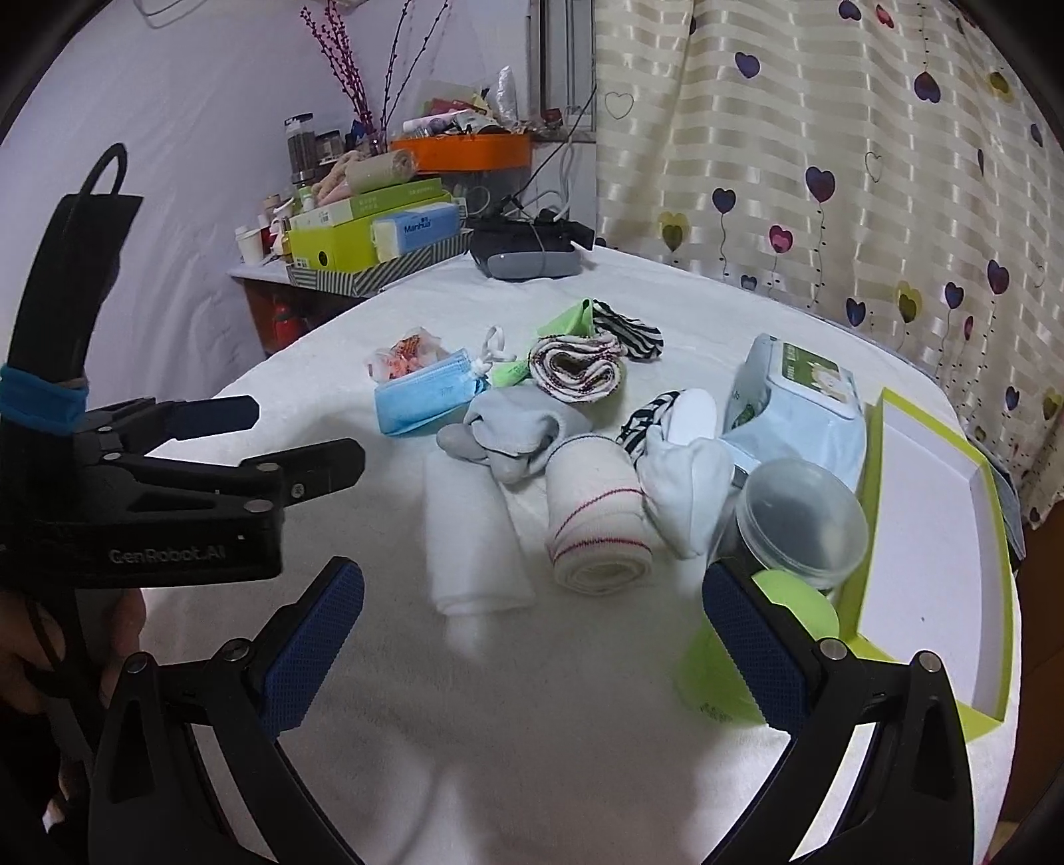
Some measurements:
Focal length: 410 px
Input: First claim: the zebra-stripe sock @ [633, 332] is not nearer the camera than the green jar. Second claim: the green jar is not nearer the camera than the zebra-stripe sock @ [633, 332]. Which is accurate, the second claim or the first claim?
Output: the first claim
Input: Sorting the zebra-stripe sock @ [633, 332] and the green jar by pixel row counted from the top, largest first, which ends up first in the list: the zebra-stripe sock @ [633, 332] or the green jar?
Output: the green jar
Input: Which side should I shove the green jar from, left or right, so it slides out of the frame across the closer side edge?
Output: left
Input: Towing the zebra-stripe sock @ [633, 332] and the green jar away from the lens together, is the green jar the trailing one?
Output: yes
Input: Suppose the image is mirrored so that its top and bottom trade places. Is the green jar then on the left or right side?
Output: right
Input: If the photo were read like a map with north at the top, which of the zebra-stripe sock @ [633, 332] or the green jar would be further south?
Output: the green jar
